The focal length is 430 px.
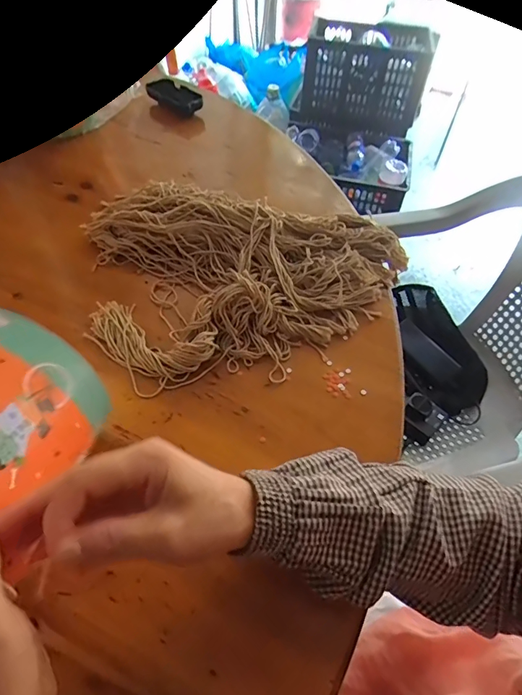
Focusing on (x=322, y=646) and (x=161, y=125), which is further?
(x=161, y=125)

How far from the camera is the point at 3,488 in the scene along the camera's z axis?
243 mm

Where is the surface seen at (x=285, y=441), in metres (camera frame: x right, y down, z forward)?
(0.022, 0.084, 0.387)

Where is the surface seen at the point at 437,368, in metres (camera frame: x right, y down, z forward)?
(0.362, 0.044, 0.882)

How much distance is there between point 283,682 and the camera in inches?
11.19

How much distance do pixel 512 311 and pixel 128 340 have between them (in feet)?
2.461

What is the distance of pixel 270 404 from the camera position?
40.8 centimetres

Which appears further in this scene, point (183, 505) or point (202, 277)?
point (202, 277)

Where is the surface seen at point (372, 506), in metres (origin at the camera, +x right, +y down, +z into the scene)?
(0.071, 0.101, 0.275)

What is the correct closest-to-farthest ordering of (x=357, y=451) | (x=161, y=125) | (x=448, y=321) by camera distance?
(x=357, y=451) < (x=161, y=125) < (x=448, y=321)

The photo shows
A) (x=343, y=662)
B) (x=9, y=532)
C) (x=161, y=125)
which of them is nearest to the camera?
(x=9, y=532)

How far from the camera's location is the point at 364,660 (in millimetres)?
424

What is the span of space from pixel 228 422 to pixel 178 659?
17.8cm

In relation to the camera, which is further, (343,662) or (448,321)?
(448,321)

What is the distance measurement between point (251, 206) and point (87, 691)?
46.8cm

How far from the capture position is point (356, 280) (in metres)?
0.483

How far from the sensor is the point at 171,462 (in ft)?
0.791

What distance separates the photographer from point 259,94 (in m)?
1.940

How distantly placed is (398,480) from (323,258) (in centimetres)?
27.3

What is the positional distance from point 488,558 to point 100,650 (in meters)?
0.267

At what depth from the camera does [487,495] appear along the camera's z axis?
303mm

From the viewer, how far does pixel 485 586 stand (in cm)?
28.8

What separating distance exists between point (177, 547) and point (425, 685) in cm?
35.0
